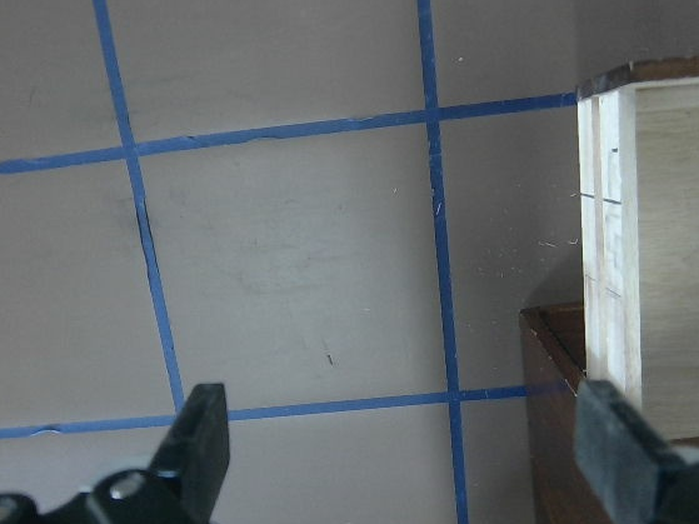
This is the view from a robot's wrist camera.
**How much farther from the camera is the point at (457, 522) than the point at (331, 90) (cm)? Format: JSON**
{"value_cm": 9.5}

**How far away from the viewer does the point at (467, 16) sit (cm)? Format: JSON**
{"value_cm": 42.4}

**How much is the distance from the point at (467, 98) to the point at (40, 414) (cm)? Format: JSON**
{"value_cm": 45.9}

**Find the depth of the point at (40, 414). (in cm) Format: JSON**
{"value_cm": 53.1}

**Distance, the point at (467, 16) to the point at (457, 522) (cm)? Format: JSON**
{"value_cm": 43.4}

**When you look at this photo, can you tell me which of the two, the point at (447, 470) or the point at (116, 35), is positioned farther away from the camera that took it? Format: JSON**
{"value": "point at (447, 470)"}

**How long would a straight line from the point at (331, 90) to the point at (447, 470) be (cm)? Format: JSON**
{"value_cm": 34.2}

